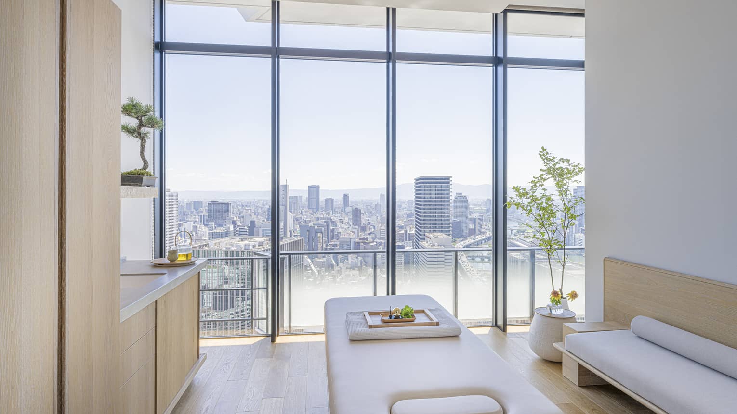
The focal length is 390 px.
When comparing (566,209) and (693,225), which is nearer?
(693,225)

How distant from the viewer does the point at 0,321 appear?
0.91 metres

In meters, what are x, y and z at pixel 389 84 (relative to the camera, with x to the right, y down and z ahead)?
(0.21, -1.18, 3.78)

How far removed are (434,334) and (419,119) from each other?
2.27m

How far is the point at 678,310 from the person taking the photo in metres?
2.32

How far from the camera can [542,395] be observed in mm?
1603

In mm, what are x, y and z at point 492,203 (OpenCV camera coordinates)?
(1232, -34, 3914)

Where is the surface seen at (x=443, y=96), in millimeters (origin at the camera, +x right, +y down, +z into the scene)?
(740, -1090, 3881)

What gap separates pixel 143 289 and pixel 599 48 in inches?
139

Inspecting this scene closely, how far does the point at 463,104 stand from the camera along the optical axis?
12.8 ft

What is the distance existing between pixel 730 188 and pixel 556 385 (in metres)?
1.56

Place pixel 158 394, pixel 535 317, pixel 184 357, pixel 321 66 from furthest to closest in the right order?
1. pixel 321 66
2. pixel 535 317
3. pixel 184 357
4. pixel 158 394

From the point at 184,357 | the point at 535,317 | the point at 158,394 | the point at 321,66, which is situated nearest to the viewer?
the point at 158,394

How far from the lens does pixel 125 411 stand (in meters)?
1.65

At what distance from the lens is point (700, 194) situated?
224cm

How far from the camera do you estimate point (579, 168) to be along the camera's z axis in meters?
3.28

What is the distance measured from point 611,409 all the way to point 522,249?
70.4 inches

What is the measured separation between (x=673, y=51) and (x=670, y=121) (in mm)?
429

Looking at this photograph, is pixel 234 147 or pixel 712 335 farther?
pixel 234 147

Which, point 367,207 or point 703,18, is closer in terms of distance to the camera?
point 703,18

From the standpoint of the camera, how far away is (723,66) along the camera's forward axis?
2.12 metres

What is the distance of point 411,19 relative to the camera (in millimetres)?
3783

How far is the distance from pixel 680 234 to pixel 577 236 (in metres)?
1.62
